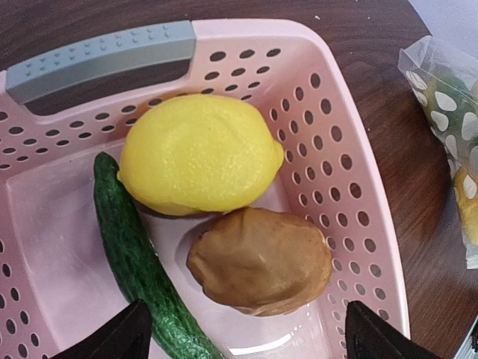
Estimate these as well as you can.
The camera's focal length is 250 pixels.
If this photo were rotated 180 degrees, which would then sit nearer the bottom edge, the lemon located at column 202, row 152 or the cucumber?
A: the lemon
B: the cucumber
A: the lemon

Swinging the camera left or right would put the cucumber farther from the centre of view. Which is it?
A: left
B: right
B: right

